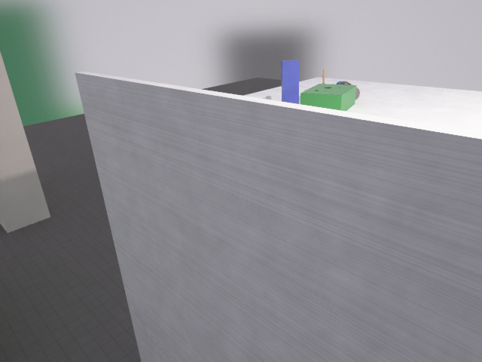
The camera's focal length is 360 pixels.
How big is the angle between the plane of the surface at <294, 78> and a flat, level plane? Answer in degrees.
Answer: 90°
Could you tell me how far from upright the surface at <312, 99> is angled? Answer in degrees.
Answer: 0°
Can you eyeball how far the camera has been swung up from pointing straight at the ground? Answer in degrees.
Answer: 66°
